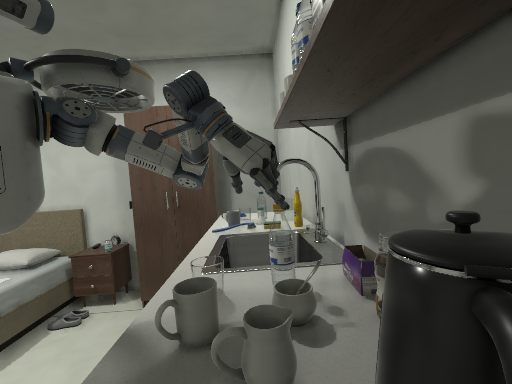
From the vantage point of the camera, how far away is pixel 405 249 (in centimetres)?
20.0

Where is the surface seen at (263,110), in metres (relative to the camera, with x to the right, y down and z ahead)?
(0.085, -0.926, 2.775)

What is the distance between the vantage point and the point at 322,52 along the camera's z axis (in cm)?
39.0

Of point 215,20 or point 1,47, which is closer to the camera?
point 215,20

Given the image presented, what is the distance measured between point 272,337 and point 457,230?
0.229m

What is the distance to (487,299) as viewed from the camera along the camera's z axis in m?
0.143

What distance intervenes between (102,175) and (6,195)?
8.791 feet

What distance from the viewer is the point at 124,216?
9.175ft

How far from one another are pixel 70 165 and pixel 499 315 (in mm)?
3457

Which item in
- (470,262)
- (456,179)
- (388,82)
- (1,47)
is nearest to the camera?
(470,262)

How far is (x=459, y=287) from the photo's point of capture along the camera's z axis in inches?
6.51

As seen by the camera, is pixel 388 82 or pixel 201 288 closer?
pixel 201 288

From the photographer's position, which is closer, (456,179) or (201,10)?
(456,179)

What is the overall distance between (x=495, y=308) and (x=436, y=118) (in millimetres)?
426

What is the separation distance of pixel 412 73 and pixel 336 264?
1.782 feet

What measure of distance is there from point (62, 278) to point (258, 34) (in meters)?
3.113

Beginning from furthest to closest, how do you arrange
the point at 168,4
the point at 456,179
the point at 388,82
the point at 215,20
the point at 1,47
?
the point at 1,47 > the point at 215,20 > the point at 168,4 > the point at 388,82 > the point at 456,179

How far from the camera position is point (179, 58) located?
2.724 meters

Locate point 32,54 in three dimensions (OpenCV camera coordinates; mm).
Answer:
(-2249, -1383, 2456)

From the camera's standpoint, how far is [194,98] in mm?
403

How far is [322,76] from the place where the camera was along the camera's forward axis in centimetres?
48.5

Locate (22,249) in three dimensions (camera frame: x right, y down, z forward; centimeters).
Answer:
(-245.1, 60.4, 256.2)

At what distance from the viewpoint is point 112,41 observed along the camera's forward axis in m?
2.332
